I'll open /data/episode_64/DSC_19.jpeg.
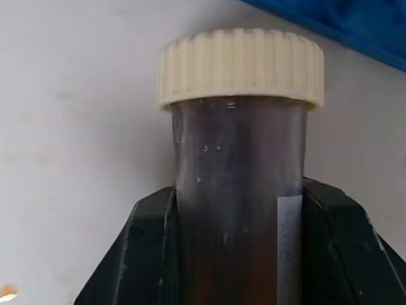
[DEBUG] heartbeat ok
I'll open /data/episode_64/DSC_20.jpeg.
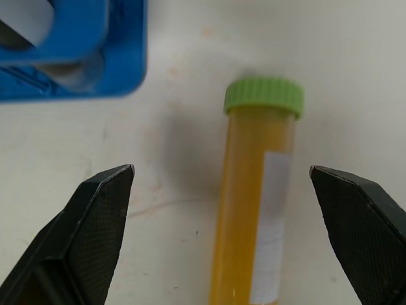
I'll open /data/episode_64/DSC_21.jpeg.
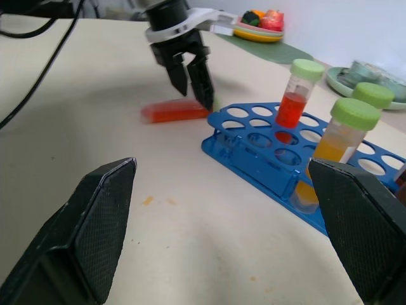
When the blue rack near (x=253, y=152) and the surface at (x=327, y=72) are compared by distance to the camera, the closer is the blue rack near (x=253, y=152).
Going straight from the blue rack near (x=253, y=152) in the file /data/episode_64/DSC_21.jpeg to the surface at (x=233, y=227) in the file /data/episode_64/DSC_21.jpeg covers 7.7 cm.
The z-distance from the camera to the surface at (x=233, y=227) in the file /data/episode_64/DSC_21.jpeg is 23.1 cm.
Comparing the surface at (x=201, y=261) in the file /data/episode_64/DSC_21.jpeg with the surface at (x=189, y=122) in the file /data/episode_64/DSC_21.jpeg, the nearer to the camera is the surface at (x=201, y=261) in the file /data/episode_64/DSC_21.jpeg.
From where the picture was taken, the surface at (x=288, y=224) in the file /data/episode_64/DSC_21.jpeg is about 24.3 cm away.
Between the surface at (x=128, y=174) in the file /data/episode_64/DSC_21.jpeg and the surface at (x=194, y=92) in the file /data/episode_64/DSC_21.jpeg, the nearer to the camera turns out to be the surface at (x=128, y=174) in the file /data/episode_64/DSC_21.jpeg.
